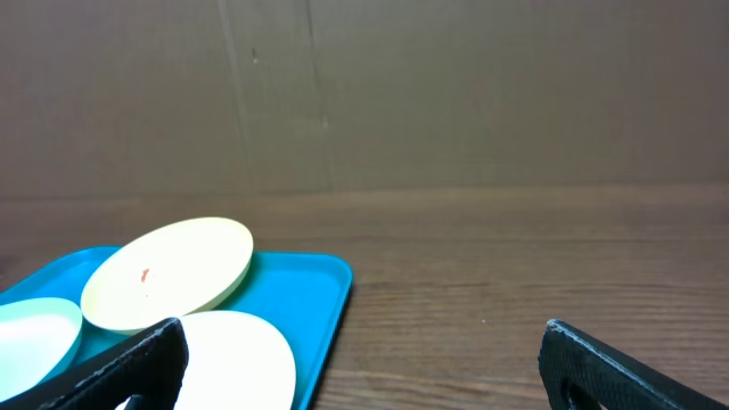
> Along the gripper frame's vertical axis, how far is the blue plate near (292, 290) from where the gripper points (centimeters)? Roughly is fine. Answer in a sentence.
The up/down offset of the blue plate near (292, 290) from the tool axis, in the tool frame, is 18 centimeters down.
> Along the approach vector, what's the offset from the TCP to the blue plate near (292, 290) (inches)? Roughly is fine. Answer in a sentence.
The approach depth from the fingertips to the blue plate near (292, 290) is about 10 inches.
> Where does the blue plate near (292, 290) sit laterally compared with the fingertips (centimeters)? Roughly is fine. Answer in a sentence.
With respect to the gripper tips, the lateral displacement of the blue plate near (292, 290) is 8 centimeters to the left.
